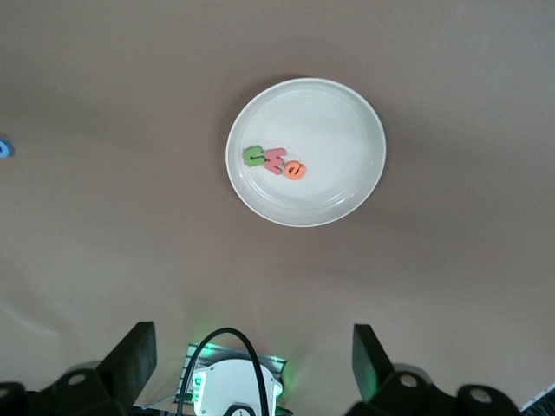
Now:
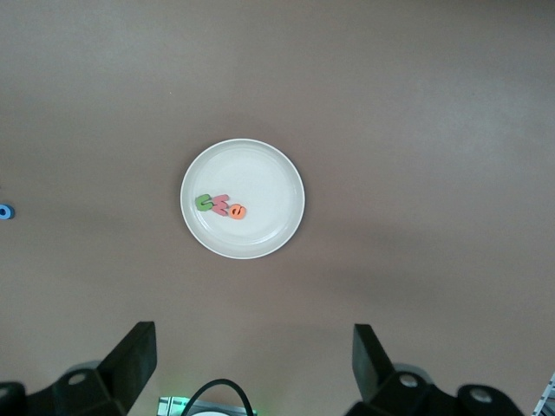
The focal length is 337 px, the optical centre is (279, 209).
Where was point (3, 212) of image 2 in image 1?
[1, 150]
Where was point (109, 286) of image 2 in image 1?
[135, 239]
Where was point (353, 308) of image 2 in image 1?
[408, 282]
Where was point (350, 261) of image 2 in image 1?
[419, 235]
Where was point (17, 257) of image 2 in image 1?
[24, 201]
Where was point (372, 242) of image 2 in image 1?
[450, 216]
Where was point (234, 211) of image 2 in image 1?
[291, 169]
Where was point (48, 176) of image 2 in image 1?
[51, 106]
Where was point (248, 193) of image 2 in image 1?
[311, 148]
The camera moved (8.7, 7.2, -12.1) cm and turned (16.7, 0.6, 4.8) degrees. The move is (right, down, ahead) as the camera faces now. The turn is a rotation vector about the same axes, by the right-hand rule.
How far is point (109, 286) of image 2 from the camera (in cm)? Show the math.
In image 1: (135, 239)
Lens distortion: small
Without the rotation = (135, 239) rotated by (-16.7, -0.6, -4.8) degrees = (127, 358)
Shift in y = 358 − 286 = 72 px
Pixels from centre = 358 − 209 = 149 px
Depth = (focal length × move down − pixels from centre × move ahead) ÷ shift = (337 × 7.2 − 149 × (-12.1)) ÷ 72 = (2426.4 − (-1802.9)) ÷ 72 = 4229.3 ÷ 72 = 58.7 cm
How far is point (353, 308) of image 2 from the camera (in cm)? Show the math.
In image 1: (408, 282)
Lens distortion: small
Without the rotation = (408, 282) rotated by (-16.7, -0.6, -4.8) degrees = (429, 382)
Shift in x = 429 − 353 = 76 px
Pixels from centre = 429 − 279 = 150 px
Depth = (focal length × move right − pixels from centre × move ahead) ÷ shift = (337 × 8.7 − 150 × (-12.1)) ÷ 76 = (2931.9 − (-1815)) ÷ 76 = 4746.9 ÷ 76 = 62.5 cm
